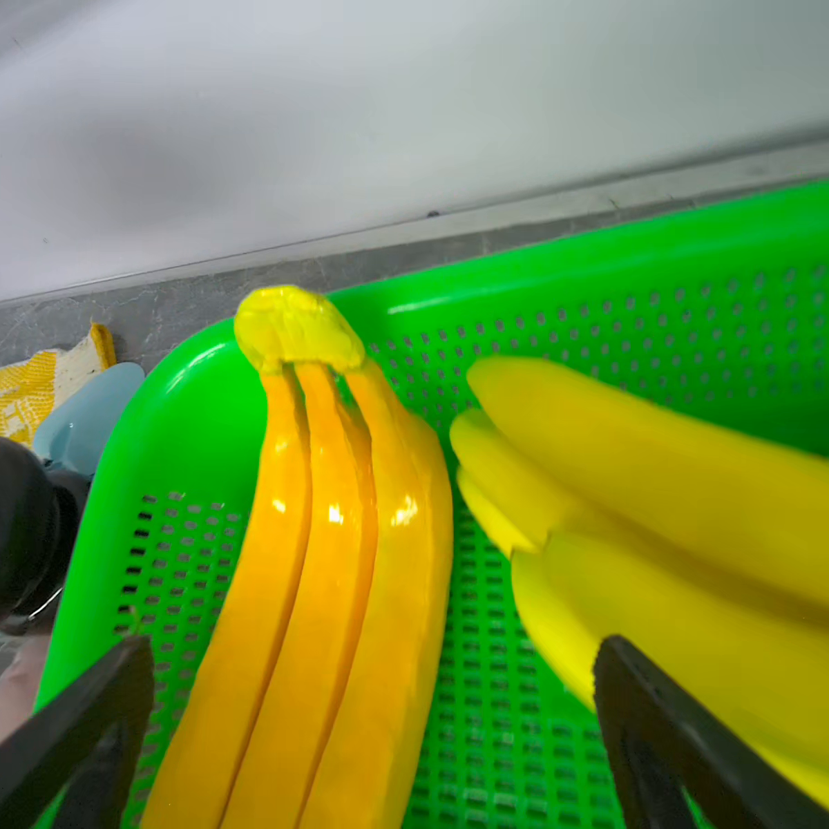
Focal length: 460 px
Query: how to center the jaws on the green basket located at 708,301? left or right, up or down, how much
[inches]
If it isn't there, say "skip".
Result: Right by 4.3 inches, then up by 1.9 inches.
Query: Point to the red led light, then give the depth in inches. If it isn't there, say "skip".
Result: skip
